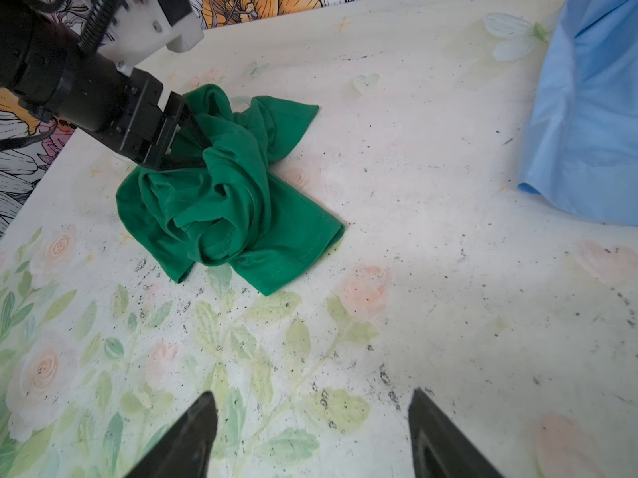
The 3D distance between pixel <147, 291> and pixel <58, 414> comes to 5.9 in.
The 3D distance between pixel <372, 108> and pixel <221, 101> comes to 6.9 in.
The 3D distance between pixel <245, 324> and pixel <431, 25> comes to 16.4 in.
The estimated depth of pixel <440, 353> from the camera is 8.1 in.
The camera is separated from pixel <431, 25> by 14.3 in.
